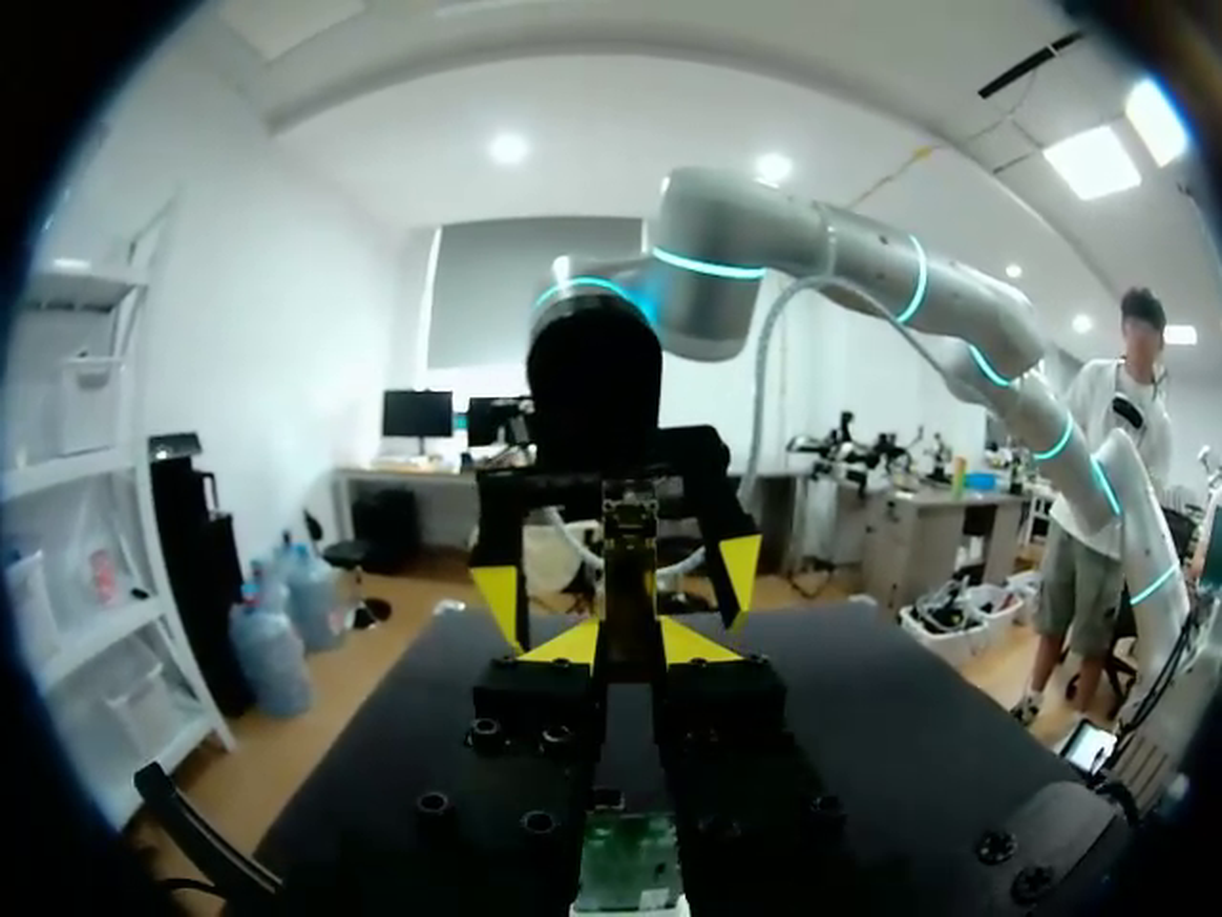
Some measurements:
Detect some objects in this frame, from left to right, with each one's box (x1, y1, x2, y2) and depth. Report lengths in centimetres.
- blue water bottle: [286, 544, 348, 653]; 130.7 cm
- black stool: [304, 512, 391, 629]; 160.5 cm
- gray desk: [332, 462, 479, 550]; 275.8 cm
- black computer monitor: [382, 390, 453, 437]; 257.8 cm
- gray window blind: [428, 218, 642, 369]; 263.3 cm
- gray desk: [863, 489, 1027, 613]; 144.9 cm

